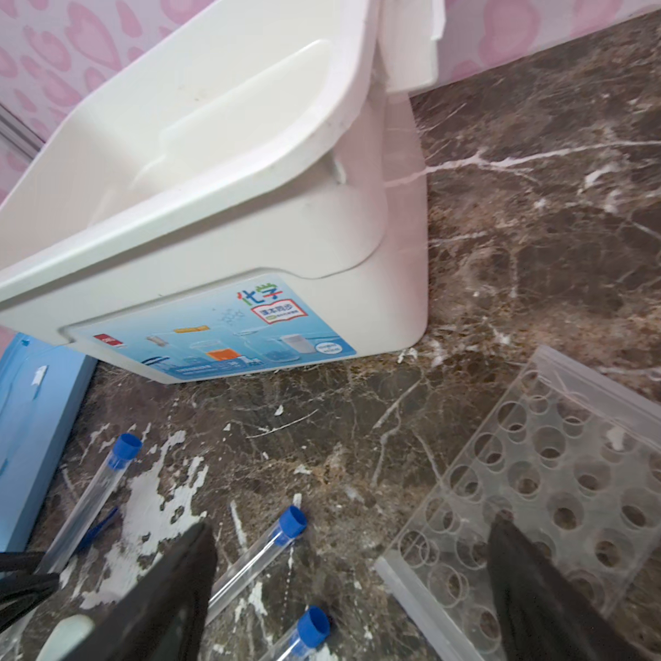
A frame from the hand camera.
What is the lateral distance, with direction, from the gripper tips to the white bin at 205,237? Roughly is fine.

left 6 cm

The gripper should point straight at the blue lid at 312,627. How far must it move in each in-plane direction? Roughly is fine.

left 2 cm and down 13 cm

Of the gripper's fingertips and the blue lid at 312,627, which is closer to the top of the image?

the gripper's fingertips

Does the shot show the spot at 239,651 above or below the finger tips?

below

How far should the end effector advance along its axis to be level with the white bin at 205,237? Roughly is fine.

10 cm

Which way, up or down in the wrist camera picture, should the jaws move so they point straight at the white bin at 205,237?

up

